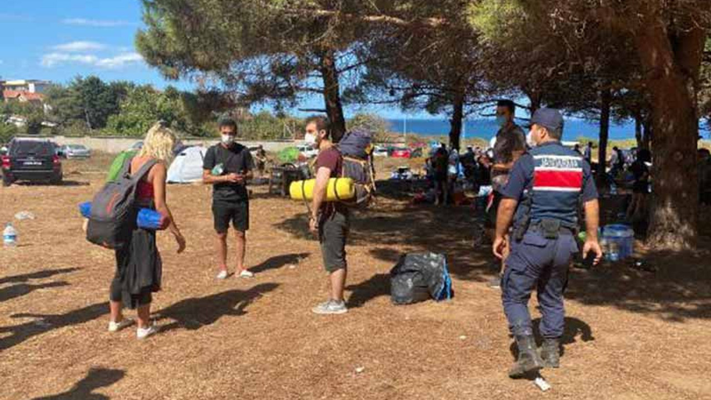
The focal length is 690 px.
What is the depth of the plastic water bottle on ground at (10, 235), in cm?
981.2
